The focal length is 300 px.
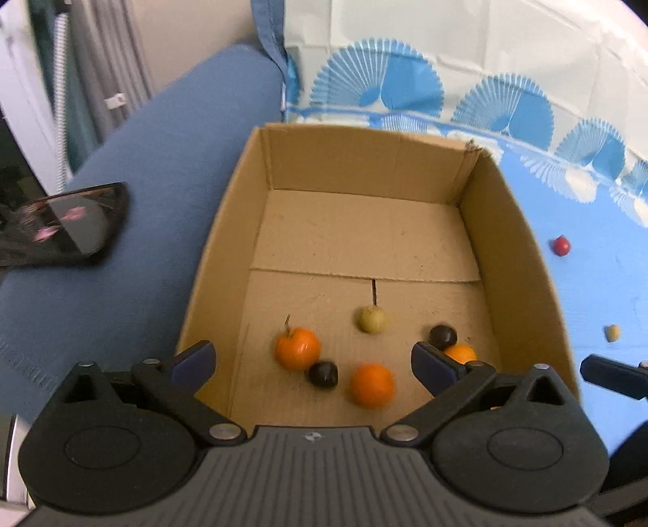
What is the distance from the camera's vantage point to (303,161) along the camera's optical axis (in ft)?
1.155

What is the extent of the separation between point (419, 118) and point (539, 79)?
30.6 centimetres

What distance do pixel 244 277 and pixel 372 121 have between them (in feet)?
1.434

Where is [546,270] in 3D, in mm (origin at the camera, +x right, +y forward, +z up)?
(197, 202, 1)

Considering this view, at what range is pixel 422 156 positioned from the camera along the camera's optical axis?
1.079 feet

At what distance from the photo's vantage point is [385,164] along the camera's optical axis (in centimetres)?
34.5

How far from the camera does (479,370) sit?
91 millimetres

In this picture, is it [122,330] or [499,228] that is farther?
[499,228]

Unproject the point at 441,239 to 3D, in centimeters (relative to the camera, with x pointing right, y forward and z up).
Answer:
(15.5, 34.8, 4.0)

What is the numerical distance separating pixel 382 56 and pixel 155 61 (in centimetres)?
67.4

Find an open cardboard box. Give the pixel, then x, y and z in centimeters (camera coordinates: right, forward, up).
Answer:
(227, 260), at (-7.5, 24.9, 1.0)

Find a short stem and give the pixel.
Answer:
[286, 325]

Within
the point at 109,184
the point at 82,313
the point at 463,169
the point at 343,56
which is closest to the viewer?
the point at 82,313

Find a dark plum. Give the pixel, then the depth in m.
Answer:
[323, 373], 0.238 m

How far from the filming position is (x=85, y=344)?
151 mm

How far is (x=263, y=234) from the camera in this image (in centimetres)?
34.6

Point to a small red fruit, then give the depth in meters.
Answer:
(561, 245), 0.358 meters

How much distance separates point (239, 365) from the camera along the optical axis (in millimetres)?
260

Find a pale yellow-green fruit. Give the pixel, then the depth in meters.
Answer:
[369,319], 0.276 meters

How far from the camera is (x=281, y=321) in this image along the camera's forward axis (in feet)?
0.947

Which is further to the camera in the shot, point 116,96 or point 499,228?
point 116,96

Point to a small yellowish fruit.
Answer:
[612, 333]

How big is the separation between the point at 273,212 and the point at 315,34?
1.246ft
